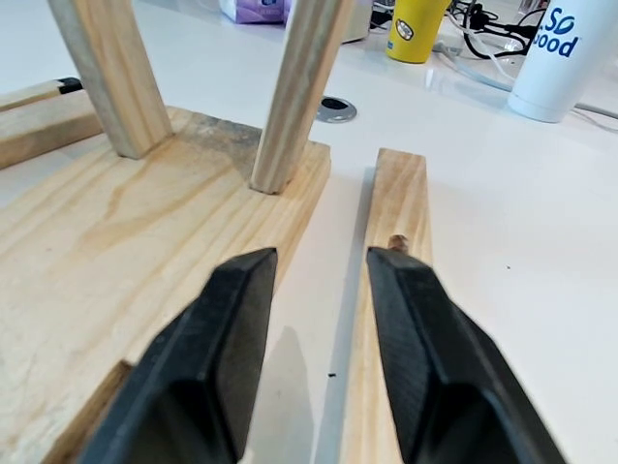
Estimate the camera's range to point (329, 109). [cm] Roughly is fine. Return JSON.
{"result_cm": 30}

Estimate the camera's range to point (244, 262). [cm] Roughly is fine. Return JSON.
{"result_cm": 8}

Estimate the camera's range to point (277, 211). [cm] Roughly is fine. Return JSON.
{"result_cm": 16}

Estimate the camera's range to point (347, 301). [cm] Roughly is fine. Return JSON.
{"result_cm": 15}

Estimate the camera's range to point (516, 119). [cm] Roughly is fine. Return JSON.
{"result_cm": 34}

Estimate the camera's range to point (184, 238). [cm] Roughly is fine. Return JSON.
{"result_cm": 14}

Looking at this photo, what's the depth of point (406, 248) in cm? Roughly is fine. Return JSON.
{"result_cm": 15}

